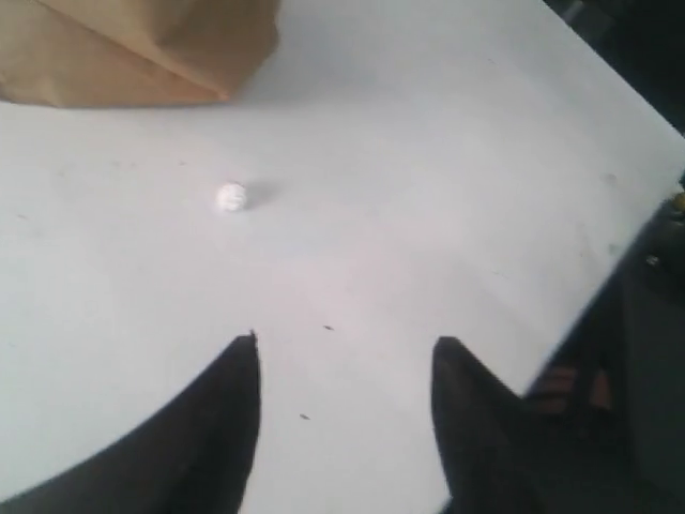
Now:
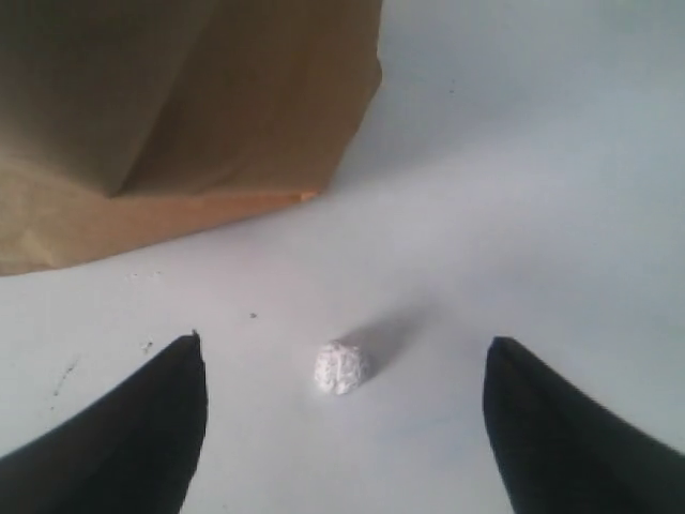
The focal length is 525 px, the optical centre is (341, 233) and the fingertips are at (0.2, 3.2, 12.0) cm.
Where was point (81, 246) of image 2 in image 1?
[77, 93]
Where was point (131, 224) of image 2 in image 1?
[112, 86]
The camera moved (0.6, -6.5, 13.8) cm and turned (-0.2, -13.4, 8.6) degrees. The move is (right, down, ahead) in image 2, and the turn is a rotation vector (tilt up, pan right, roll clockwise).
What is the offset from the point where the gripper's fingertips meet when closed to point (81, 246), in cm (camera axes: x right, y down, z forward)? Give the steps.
In image 1: (77, 93)
Lens distortion: small
Without the rotation = (77, 93) rotated by (0.2, 13.4, -8.6) degrees = (200, 132)
Parallax in x = 200 - 81 = 119 px
Pixels from centre = 200 - 341 = -141 px
Depth = (focal length * move right - pixels from centre * move ahead) / parallax = (525 * 0.6 - (-141) * 13.8) / 119 = (315 - (-1945.8)) / 119 = 2260.8 / 119 = 19.0 cm
Right of the camera = (x - centre x) * depth / focal length = (81 - 341) * 19.0 / 525 = -9.4 cm
Down from the camera = (y - centre y) * depth / focal length = (246 - 233) * 19.0 / 525 = 0.5 cm
From the fingertips = (right, down, depth) - fingertips = (-9.4, 0.5, 19.0) - (0.2, 3.2, 12.0) = (-9.6, -2.7, 7.0) cm
If I closed now, would that point be between the fingertips? no
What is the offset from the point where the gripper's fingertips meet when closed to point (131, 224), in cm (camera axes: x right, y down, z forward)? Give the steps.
In image 1: (112, 86)
Lens distortion: small
Without the rotation = (112, 86) rotated by (0.2, 13.4, -8.6) degrees = (229, 119)
Parallax in y = 119 - 224 = -105 px
Pixels from centre = 119 - 233 = -114 px
Depth = (focal length * move down - pixels from centre * move ahead) / parallax = (525 * (-6.5) - (-114) * 13.8) / (-105) = (-3412.5 - (-1573.2)) / (-105) = -1839.3 / (-105) = 17.5 cm
Right of the camera = (x - centre x) * depth / focal length = (131 - 341) * 17.5 / 525 = -7.0 cm
Down from the camera = (y - centre y) * depth / focal length = (224 - 233) * 17.5 / 525 = -0.3 cm
From the fingertips = (right, down, depth) - fingertips = (-7.0, -0.3, 17.5) - (0.2, 3.2, 12.0) = (-7.2, -3.5, 5.5) cm
If I closed now, would that point be between the fingertips? no
